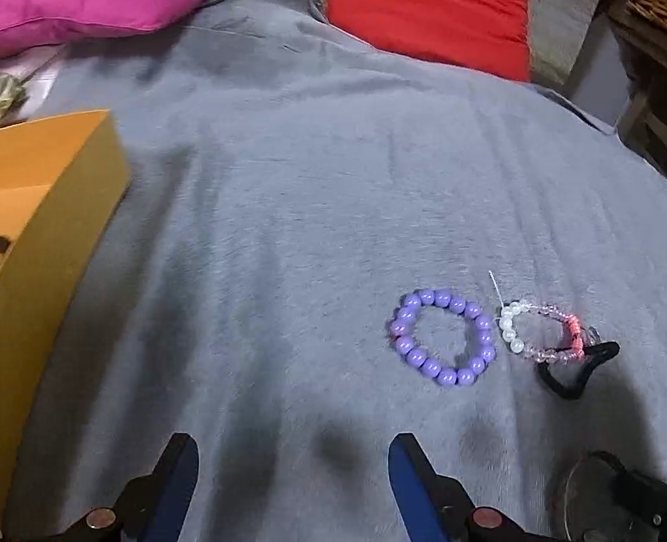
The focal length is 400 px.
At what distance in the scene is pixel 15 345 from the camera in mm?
136

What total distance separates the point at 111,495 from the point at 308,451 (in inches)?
3.50

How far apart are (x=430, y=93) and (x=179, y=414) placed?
42.2cm

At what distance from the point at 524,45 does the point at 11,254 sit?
2.738 feet

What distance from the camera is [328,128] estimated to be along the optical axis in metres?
0.33

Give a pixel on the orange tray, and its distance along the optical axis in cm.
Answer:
(59,259), 17.2 cm

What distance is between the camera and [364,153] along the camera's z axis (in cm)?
30.6

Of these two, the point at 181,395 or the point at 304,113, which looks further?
the point at 304,113

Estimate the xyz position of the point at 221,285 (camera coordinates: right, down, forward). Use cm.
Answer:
(-6.0, 0.7, 20.7)

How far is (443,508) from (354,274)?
0.16 meters

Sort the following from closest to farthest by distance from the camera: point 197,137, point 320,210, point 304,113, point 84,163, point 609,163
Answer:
point 84,163 < point 320,210 < point 197,137 < point 304,113 < point 609,163

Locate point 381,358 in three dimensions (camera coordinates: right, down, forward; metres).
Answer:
(0.024, 0.043, 0.191)

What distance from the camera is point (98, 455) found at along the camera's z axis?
13.5 cm

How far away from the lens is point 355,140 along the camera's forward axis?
319 mm

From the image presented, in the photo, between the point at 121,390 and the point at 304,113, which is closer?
the point at 121,390

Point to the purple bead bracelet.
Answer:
(443, 343)

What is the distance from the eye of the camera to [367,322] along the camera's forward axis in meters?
0.20

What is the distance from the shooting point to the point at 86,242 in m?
0.20

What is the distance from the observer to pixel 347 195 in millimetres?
267

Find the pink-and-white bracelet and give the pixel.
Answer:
(543, 333)
